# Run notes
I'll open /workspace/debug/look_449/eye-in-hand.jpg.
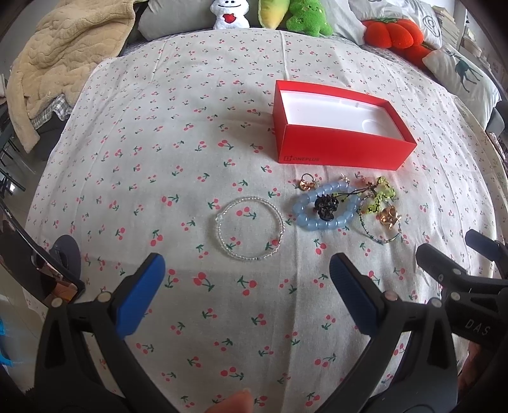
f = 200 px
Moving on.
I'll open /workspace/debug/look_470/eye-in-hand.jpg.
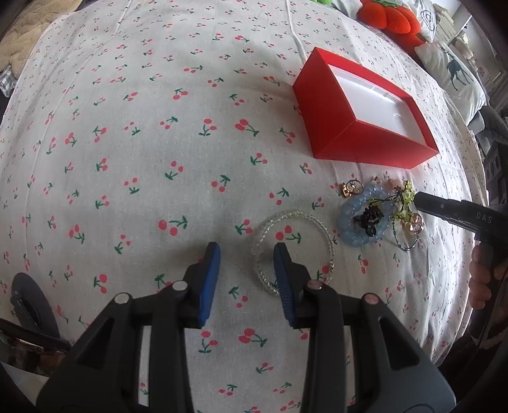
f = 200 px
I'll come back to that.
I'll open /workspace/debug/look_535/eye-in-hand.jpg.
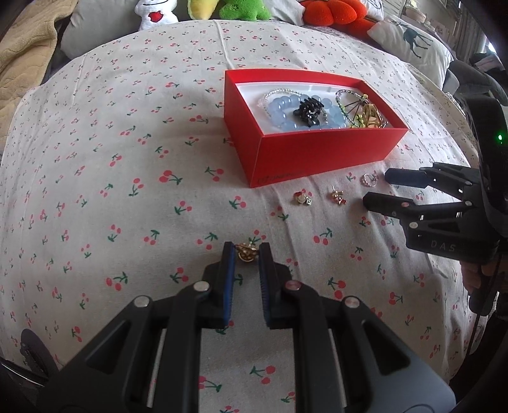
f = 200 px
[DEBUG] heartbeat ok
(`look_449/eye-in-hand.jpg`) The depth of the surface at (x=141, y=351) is 0.116 m.
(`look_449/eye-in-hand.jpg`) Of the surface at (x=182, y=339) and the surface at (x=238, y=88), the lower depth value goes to the surface at (x=182, y=339).
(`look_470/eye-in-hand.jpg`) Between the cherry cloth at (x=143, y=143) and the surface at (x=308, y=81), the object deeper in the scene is the surface at (x=308, y=81).
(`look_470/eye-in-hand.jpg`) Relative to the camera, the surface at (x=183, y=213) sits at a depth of 0.119 m.
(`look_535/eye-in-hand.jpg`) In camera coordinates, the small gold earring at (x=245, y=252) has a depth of 0.124 m.
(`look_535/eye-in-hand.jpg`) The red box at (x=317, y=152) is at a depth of 0.138 m.
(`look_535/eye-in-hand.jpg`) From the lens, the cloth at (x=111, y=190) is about 0.135 m away.
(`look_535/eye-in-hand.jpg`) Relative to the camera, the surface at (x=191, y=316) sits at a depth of 0.058 m.
